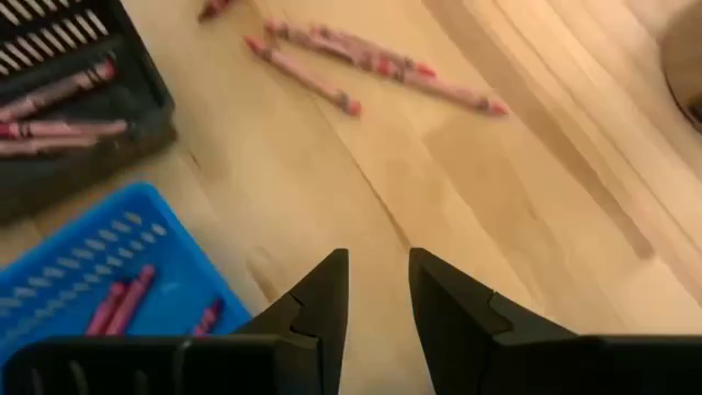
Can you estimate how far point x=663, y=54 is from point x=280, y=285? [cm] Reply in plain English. The real-world distance between point x=280, y=285 and point x=663, y=54 is approximately 33.0 cm.
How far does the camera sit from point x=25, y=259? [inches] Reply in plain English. From the viewpoint of this photo, point x=25, y=259 is 5.9 in away.
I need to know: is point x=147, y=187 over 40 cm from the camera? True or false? false
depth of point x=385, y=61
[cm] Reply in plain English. From where the picture was taken, point x=385, y=61 is about 24.3 cm away.
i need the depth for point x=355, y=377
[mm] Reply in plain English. Along the camera's viewing axis, point x=355, y=377 is 203 mm out.
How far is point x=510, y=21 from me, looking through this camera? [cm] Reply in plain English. Point x=510, y=21 has a depth from the camera of 26.6 cm.
